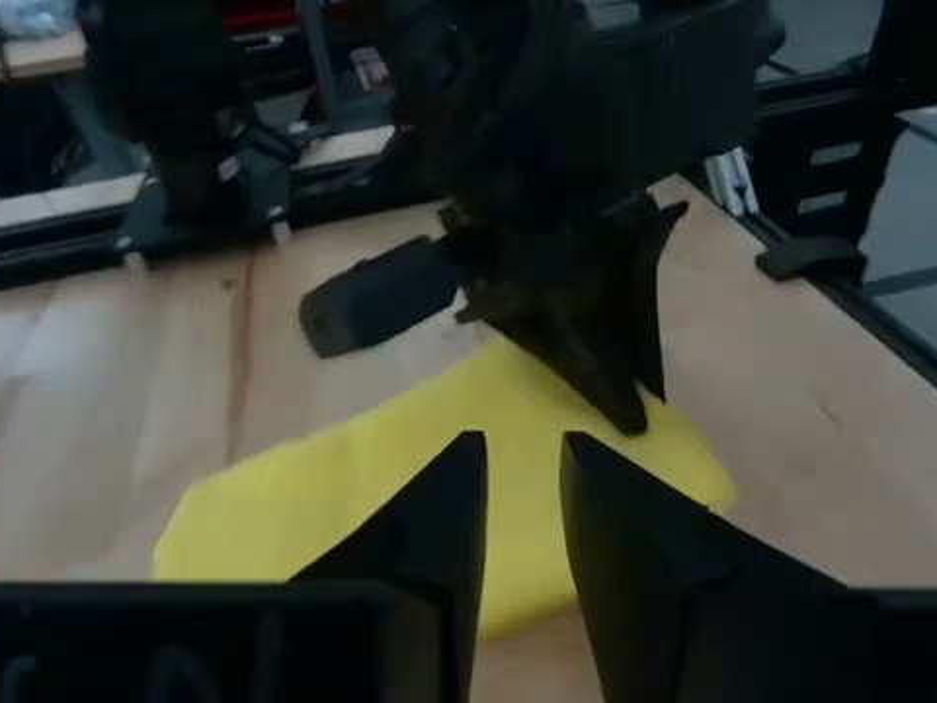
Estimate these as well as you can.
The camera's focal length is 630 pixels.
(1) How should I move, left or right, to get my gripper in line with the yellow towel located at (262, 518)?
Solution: Hmm, left.
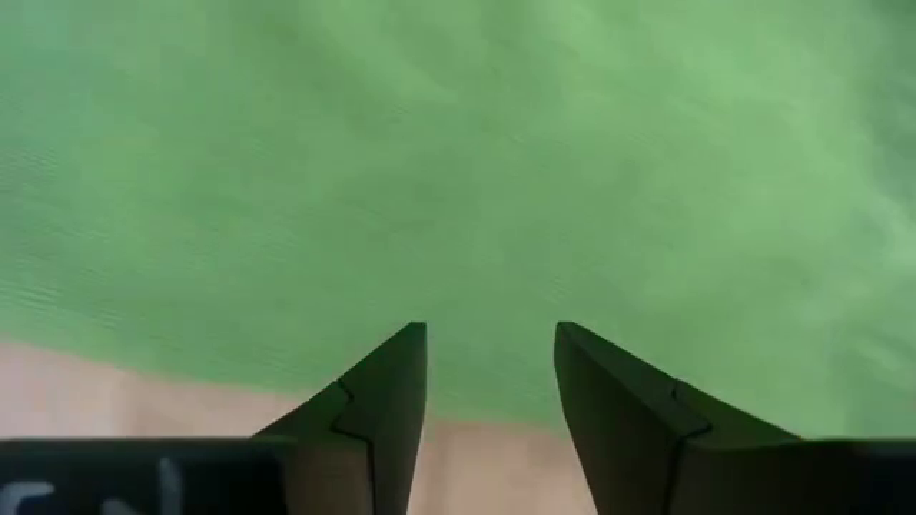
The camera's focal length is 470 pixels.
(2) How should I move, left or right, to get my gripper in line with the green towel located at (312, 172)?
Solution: Hmm, left.
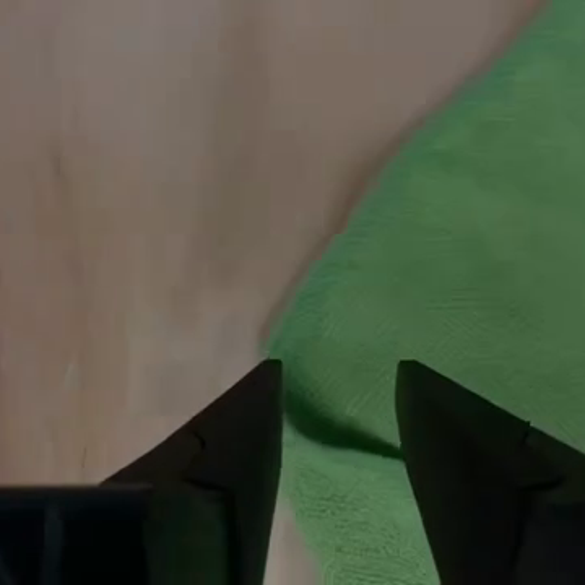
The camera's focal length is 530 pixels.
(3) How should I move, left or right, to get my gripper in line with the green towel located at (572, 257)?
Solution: Hmm, right.
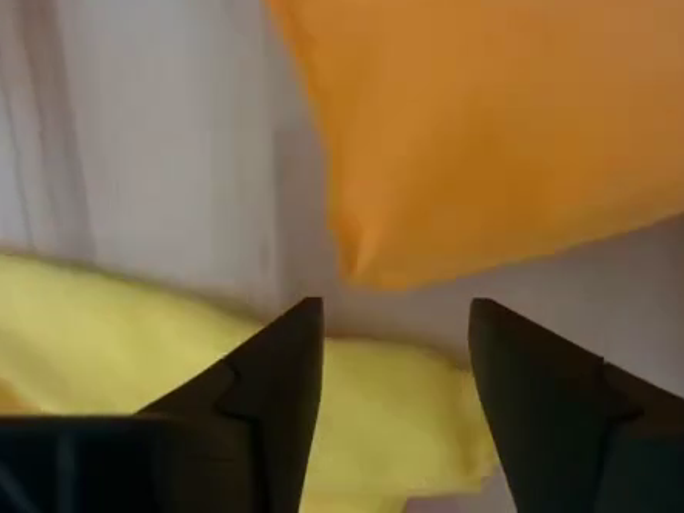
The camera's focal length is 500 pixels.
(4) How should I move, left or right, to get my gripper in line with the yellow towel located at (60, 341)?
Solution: Hmm, left.
